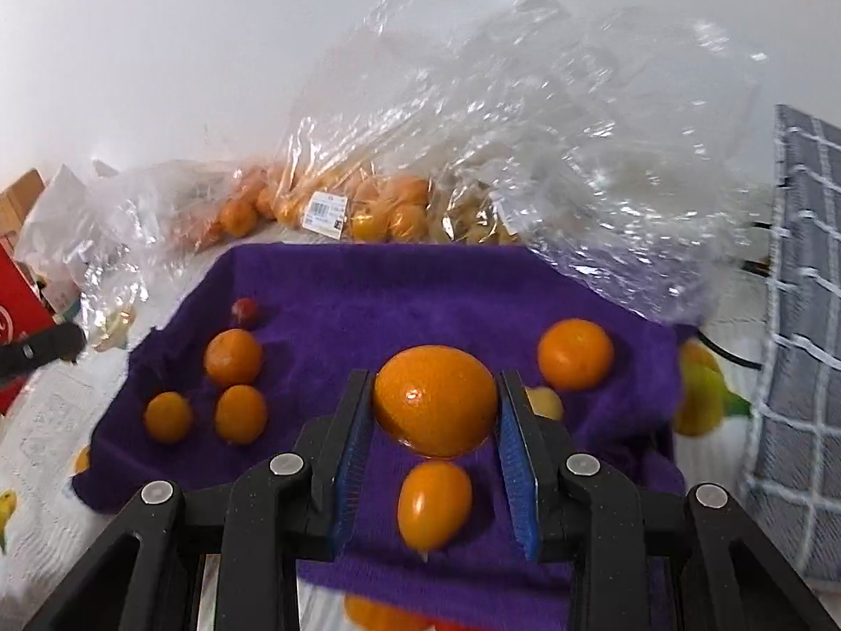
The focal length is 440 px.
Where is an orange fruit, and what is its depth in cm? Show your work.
Location: (435, 397)
Edge pixels: (373, 401), (497, 401)
Size in pixels = 497 - 373 = 124 px
Real size ≈ 3.1 cm
Distance from the camera = focal length · real size / size in pixels = 440 · 3.1 / 124 = 11.0 cm
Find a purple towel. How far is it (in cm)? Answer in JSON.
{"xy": [341, 308], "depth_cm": 31.3}
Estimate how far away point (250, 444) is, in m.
0.230
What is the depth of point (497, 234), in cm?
31.3
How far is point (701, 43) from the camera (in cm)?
16.2
